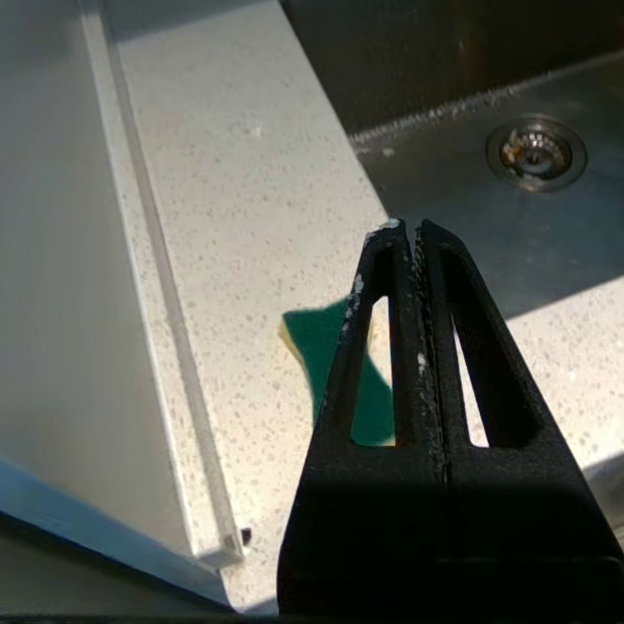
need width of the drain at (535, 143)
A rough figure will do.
My estimate is 12 cm.

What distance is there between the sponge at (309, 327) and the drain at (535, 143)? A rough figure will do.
Best guess: 50 cm.

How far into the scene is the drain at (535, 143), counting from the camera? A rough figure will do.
The depth is 78 cm.

